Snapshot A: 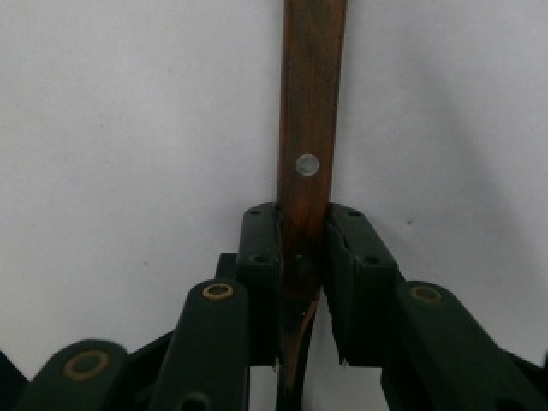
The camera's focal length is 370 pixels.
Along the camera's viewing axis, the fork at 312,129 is 0.08 meters out.
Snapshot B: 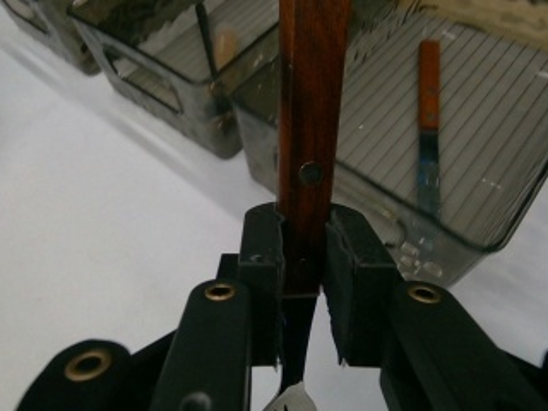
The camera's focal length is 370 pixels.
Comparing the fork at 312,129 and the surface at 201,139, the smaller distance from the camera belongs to the fork at 312,129.
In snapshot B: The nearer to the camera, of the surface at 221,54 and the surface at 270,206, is the surface at 270,206.
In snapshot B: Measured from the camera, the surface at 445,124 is 0.28 meters away.
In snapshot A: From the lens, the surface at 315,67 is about 0.08 meters away.
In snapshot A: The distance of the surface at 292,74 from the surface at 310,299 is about 0.05 meters.
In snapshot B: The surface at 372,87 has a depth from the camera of 0.31 meters.
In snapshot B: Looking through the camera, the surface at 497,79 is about 0.30 meters away.
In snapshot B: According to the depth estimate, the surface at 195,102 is 0.24 meters from the camera.
